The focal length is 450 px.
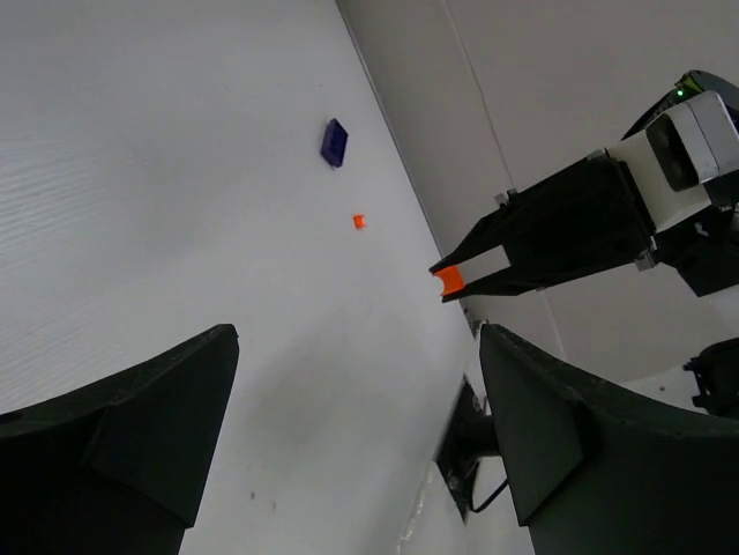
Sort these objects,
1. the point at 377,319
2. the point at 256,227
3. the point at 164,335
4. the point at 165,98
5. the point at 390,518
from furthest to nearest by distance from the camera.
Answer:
1. the point at 377,319
2. the point at 390,518
3. the point at 256,227
4. the point at 165,98
5. the point at 164,335

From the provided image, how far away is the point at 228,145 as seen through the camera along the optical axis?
1.426 feet

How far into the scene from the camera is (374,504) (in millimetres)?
496

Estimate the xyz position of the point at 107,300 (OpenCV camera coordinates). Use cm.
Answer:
(-17.9, 1.1, 30.3)

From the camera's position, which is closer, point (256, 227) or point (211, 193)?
point (211, 193)

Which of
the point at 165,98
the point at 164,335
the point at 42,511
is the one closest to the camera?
the point at 42,511

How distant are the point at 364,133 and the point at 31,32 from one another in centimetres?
44.8

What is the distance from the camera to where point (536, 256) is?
0.970 ft

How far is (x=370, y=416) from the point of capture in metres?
0.529

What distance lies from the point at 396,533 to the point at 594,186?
43.7 centimetres

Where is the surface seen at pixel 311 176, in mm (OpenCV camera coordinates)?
(-74, -129, 543)

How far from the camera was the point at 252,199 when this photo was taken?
44.7 cm

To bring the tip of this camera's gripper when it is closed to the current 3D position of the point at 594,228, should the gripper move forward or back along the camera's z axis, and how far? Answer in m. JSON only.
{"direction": "forward", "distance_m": 0.130}

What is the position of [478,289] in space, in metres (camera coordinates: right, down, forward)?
(0.070, 0.004, 0.300)

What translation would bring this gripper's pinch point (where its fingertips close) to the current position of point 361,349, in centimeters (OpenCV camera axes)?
(-0.7, 6.3, 39.9)

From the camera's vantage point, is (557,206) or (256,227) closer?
(557,206)

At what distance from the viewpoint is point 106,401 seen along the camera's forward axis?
3.30 inches

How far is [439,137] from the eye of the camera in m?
0.826

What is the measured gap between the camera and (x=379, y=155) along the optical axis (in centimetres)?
71.6

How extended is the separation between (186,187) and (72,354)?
16.5 cm

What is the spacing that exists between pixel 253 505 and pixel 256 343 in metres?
0.133

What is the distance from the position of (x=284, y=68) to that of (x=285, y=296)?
0.957ft

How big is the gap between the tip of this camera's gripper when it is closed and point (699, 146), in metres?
0.207

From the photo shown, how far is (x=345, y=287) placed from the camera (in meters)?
0.551

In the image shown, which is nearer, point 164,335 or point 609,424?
point 609,424

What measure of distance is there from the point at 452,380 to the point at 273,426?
41.1cm

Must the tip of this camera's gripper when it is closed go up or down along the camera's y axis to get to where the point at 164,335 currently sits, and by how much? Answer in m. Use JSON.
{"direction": "down", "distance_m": 0.022}
